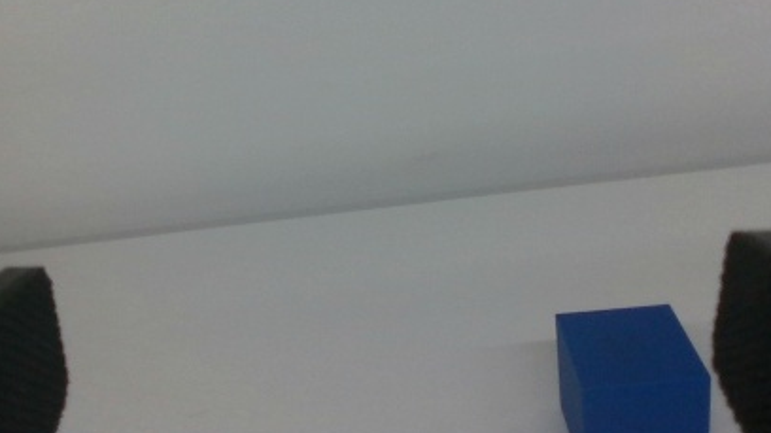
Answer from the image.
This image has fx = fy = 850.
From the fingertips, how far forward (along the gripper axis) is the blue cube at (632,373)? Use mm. 169mm
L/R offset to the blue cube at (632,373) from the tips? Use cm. 10.4cm right
